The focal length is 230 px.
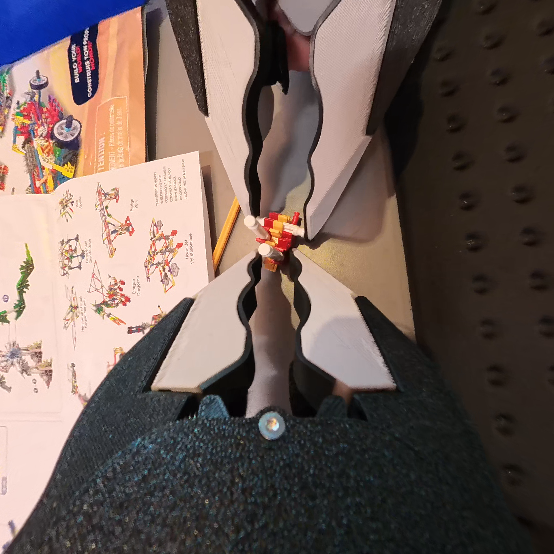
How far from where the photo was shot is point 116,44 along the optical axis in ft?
0.618

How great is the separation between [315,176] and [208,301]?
7.7 cm

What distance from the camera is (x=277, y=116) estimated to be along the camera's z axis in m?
0.169

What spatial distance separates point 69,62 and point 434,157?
30.4cm

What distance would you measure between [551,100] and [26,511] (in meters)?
0.444

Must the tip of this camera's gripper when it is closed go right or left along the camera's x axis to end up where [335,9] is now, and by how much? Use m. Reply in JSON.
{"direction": "right", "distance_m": 0.019}

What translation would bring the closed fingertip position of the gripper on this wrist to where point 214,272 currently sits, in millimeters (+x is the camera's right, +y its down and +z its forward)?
(-45, 12, 15)

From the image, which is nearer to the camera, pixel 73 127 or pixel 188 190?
pixel 188 190

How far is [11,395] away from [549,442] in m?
0.361

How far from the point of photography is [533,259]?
0.364 feet

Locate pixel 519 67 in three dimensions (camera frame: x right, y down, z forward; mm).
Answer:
(124, -107, 119)

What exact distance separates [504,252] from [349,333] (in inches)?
3.90

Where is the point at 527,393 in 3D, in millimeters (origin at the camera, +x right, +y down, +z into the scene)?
(115, 53, 107)

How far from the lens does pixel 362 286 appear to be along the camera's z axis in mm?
146

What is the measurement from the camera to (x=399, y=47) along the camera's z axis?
0.256 ft

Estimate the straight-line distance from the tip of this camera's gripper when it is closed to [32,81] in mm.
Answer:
294

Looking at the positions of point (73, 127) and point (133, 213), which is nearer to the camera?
point (133, 213)

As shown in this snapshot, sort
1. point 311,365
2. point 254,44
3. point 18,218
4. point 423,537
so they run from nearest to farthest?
1. point 423,537
2. point 311,365
3. point 254,44
4. point 18,218

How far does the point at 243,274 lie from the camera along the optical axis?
0.109 meters

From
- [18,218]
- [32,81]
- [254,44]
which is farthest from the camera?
[32,81]

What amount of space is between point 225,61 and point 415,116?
0.350 ft

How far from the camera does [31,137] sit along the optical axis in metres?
0.219

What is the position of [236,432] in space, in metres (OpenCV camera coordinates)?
(-0.009, 0.033, 0.050)

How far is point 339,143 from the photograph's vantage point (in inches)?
3.97

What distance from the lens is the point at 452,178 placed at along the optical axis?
12.3 cm

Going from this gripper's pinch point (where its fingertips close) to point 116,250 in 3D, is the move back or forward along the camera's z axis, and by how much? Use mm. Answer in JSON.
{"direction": "forward", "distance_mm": 19}

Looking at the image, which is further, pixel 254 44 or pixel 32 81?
pixel 32 81
